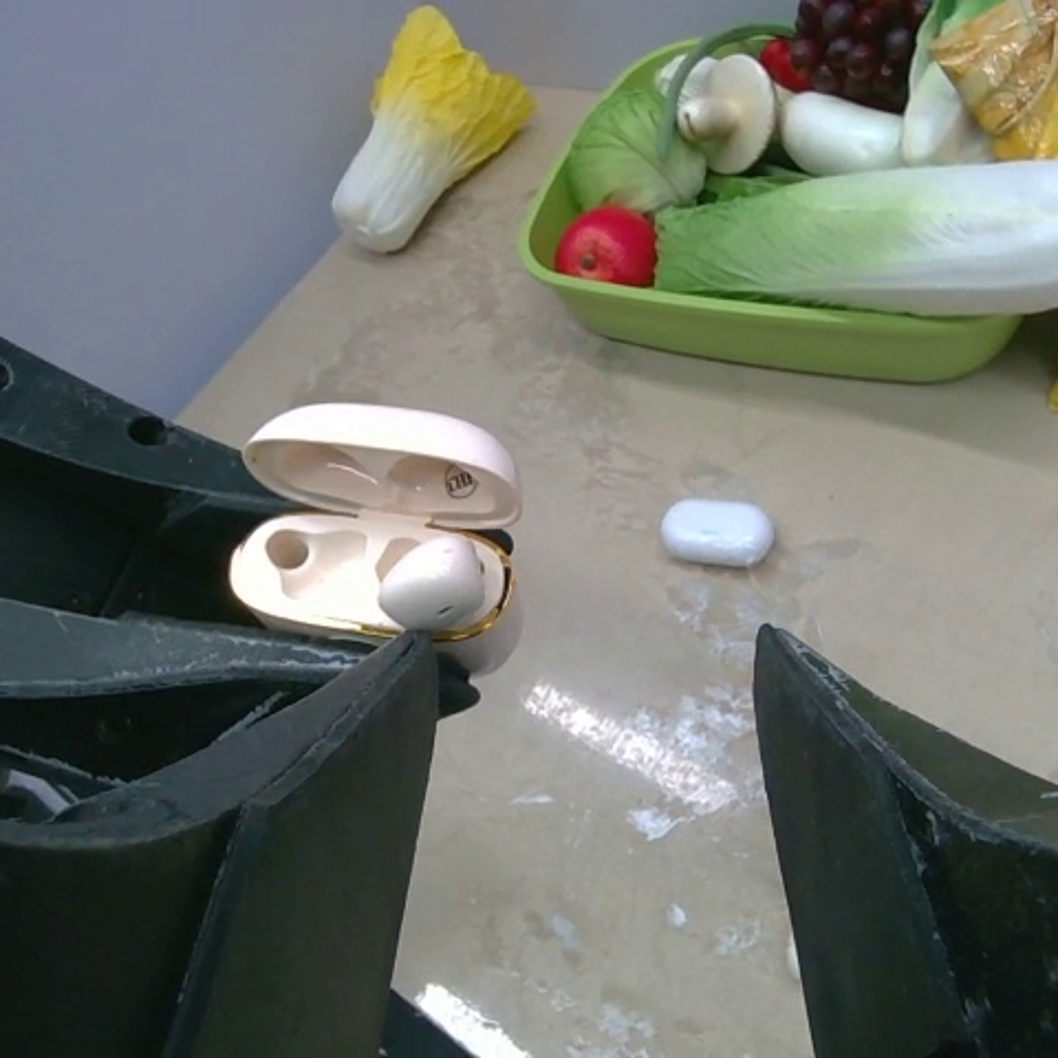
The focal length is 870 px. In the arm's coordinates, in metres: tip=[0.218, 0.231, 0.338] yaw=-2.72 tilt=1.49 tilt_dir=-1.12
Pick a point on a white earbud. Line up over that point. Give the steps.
White earbud: at (433, 589)
Spot straight below the gripper: (796, 962)
Error right in the picture ≈ -0.022 m
Error up in the picture ≈ 0.007 m
Picture right, in the arm's axes = (cos(yaw), sin(yaw)) = (cos(-2.72), sin(-2.72)) = (-0.912, -0.409)
Picture up, in the arm's axes = (-sin(yaw), cos(yaw)) = (0.409, -0.912)
Move = error right × picture right + error up × picture up = -0.022 × (-0.912, -0.409) + 0.007 × (0.409, -0.912) = (0.023, 0.003) m
Goal = tip + move = (0.218, 0.231) + (0.023, 0.003) = (0.241, 0.234) m
Length of the move = √(0.023² + 0.003²) = 0.023 m
Lined up before moving (within 0.02 m)? 0.023 ≥ 0.02, so no
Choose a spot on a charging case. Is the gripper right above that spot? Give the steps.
Charging case: at (389, 479)
Spot straight below the gripper: (796, 962)
Error right in the picture ≈ -0.034 m
Error up in the picture ≈ 0.030 m
Picture right, in the arm's axes = (cos(yaw), sin(yaw)) = (cos(-2.72), sin(-2.72)) = (-0.912, -0.409)
Picture up, in the arm's axes = (-sin(yaw), cos(yaw)) = (0.409, -0.912)
Move = error right × picture right + error up × picture up = -0.034 × (-0.912, -0.409) + 0.030 × (0.409, -0.912) = (0.043, -0.013) m
Goal = tip + move = (0.218, 0.231) + (0.043, -0.013) = (0.261, 0.218) m
Length of the move = √(0.043² + (-0.013)²) = 0.045 m
Lined up (within 0.02 m)? 0.045 ≥ 0.02, so no
